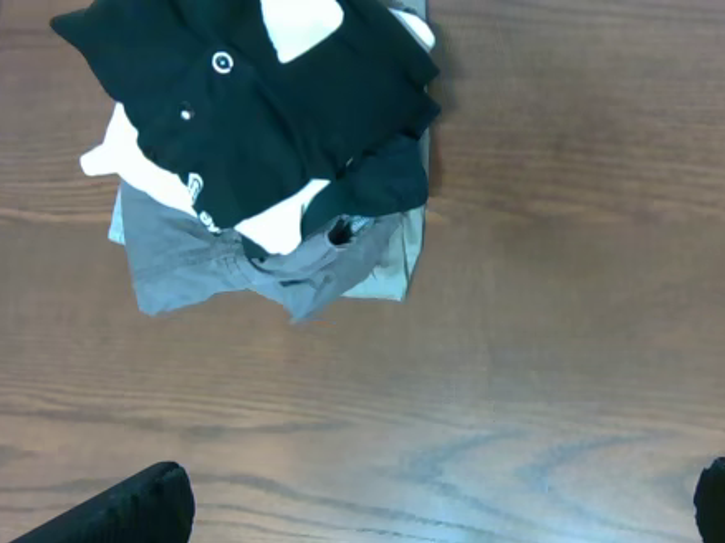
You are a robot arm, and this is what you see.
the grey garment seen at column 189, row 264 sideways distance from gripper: Left by 208 mm.
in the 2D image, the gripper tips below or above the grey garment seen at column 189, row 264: Below.
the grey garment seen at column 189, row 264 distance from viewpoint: 436 mm.
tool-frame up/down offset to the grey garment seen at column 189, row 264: Down by 95 mm.
